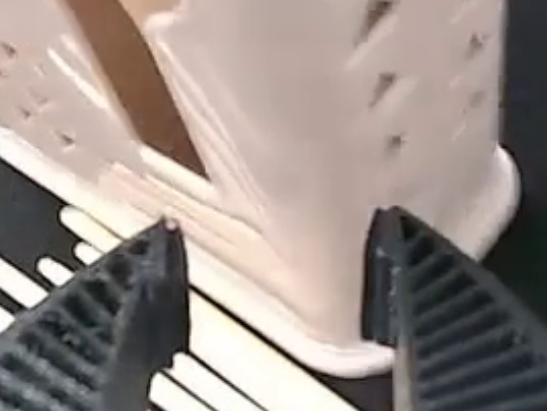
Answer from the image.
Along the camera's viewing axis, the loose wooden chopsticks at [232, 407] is 0.206 metres out.
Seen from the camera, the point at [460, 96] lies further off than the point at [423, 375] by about 0.062 metres.
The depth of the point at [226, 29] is 0.119 metres.
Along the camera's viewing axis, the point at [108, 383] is 0.103 metres out.
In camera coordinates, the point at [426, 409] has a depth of 0.098 metres.
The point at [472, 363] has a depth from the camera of 0.104 metres.
